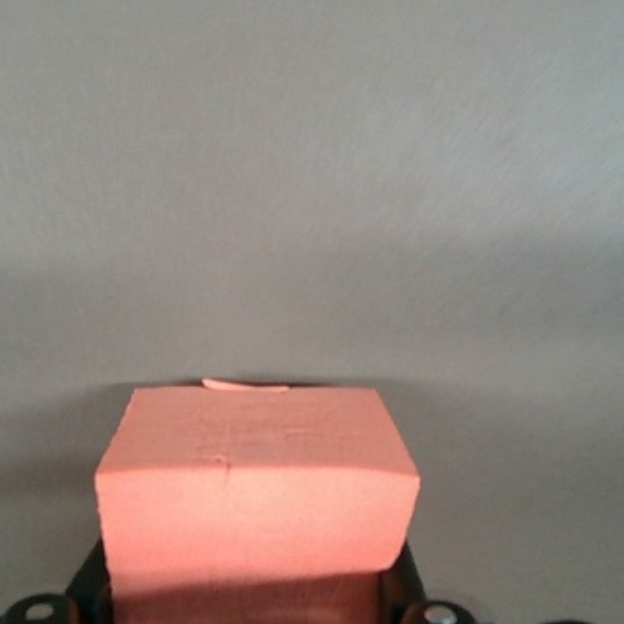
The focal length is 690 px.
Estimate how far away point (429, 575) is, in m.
0.212
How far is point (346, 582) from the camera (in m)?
0.138
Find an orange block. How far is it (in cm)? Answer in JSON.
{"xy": [256, 507], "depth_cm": 13.1}
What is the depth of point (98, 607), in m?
0.126
